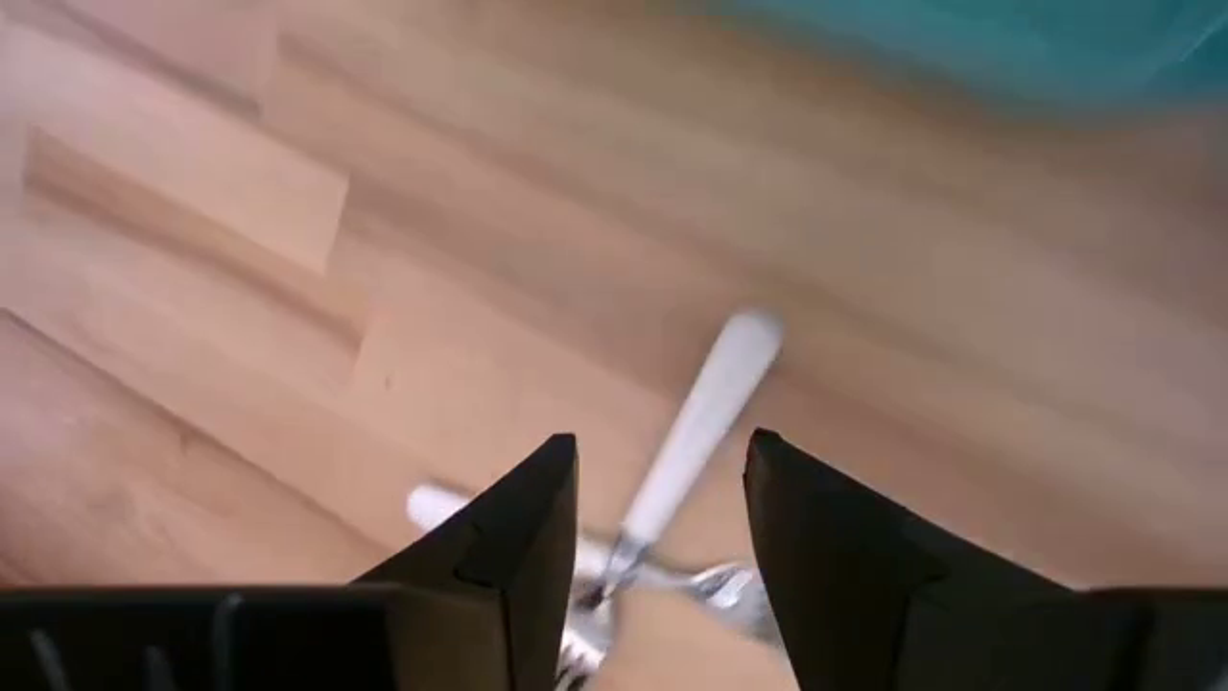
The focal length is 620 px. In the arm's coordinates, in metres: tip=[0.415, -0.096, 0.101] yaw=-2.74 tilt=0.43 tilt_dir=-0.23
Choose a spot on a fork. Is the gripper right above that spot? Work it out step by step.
Fork: at (743, 352)
Where the gripper would land: (746, 379)
Gap right in the image ~ -0.001 m
Gap up in the image ~ 0.008 m
Image right, in the arm's axes = (cos(yaw), sin(yaw)) = (cos(-2.74), sin(-2.74)) = (-0.920, -0.391)
Image up, in the arm's axes = (-sin(yaw), cos(yaw)) = (0.391, -0.920)
Move = gap right * image right + gap up * image up = -0.001 * (-0.920, -0.391) + 0.008 * (0.391, -0.920) = (0.004, -0.007) m
New position = tip + move = (0.415, -0.096) + (0.004, -0.007) = (0.419, -0.103) m
Length of the move = sqrt(0.004**2 + (-0.007)**2) = 0.008 m
Lined up (within 0.02 m)? 0.008 < 0.02, so yes
